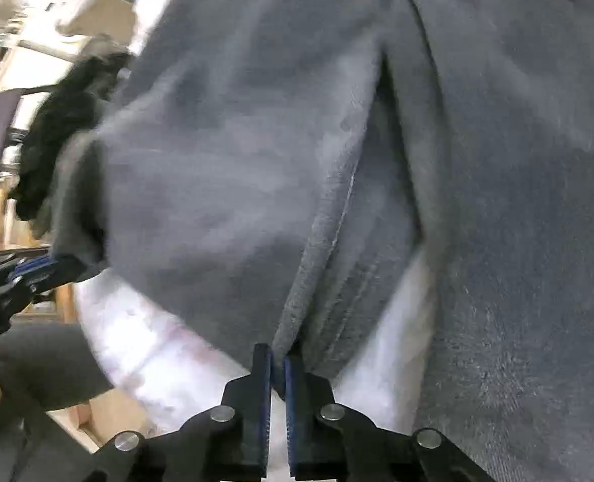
Measured from the camera, the farther of the point at column 258, row 251 and the point at column 122, row 95 is the point at column 122, row 95.
Seen from the camera, the point at column 254, row 329 lies at a depth of 15.4 cm.
Comparing the point at column 466, row 157 with the point at column 329, row 24, the nearer to the camera is the point at column 466, row 157.
Comparing the point at column 129, row 235 with the point at column 507, row 144, the nearer to the camera is the point at column 507, row 144.
The actual distance between the point at column 254, row 329 and the point at column 258, row 251 is close to 4.0 cm.
